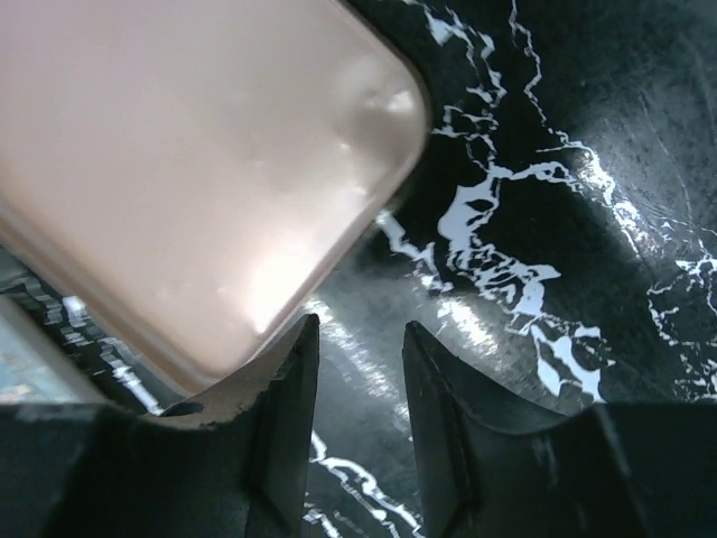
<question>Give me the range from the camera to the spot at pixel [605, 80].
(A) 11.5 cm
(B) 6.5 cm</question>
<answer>(A) 11.5 cm</answer>
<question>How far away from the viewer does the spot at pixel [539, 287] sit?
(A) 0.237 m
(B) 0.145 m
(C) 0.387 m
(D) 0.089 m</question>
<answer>(B) 0.145 m</answer>
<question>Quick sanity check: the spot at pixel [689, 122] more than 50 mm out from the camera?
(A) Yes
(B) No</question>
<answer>(A) Yes</answer>
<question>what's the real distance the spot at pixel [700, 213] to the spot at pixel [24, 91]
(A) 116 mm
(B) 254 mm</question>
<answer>(B) 254 mm</answer>
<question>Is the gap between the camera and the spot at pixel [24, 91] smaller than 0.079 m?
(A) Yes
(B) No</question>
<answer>(B) No</answer>
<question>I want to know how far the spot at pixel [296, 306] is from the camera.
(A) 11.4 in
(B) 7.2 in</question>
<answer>(B) 7.2 in</answer>
